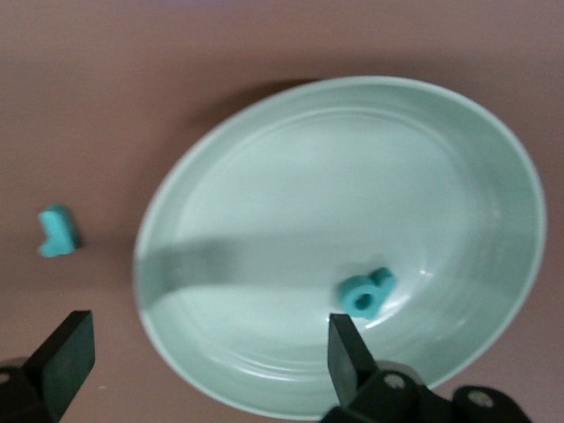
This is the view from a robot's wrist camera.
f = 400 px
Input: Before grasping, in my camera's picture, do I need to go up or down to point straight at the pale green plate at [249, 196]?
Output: Up
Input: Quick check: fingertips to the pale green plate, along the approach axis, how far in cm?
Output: 3.6 centimetres
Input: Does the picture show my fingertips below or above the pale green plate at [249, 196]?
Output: Below
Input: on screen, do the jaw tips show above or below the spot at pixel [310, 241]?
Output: Below
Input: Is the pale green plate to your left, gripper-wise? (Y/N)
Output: N
